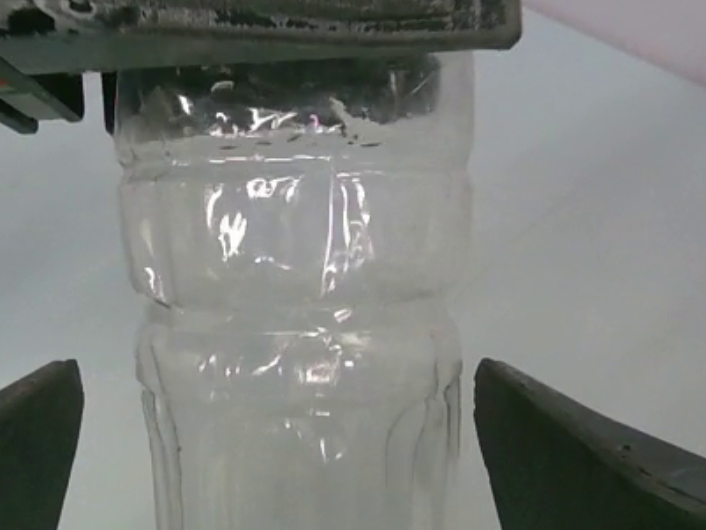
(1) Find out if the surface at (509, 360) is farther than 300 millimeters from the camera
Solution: Yes
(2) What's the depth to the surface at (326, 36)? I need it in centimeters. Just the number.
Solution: 10.9
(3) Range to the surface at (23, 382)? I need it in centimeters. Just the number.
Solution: 12.3
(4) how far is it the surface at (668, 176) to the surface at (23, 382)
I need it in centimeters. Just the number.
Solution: 53.8
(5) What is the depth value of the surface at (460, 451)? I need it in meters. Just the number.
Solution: 0.395
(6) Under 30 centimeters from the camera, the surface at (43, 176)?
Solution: No
